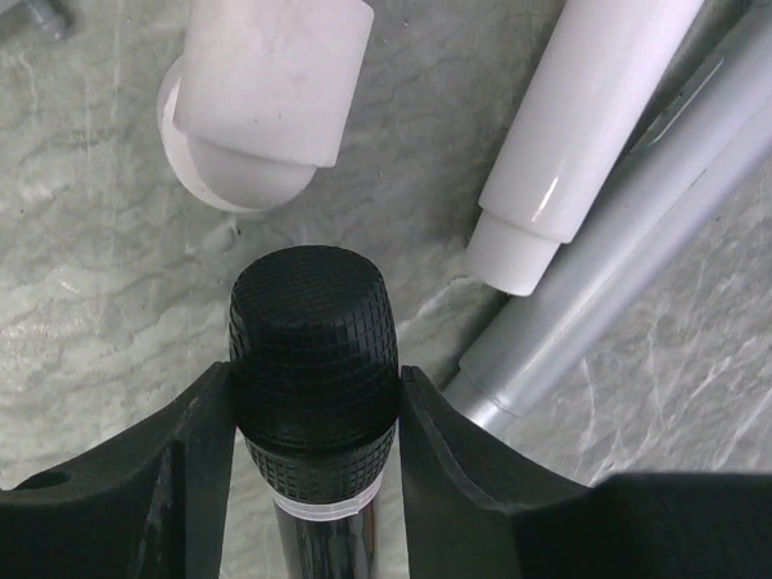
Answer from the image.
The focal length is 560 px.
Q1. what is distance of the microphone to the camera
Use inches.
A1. 4.9 inches

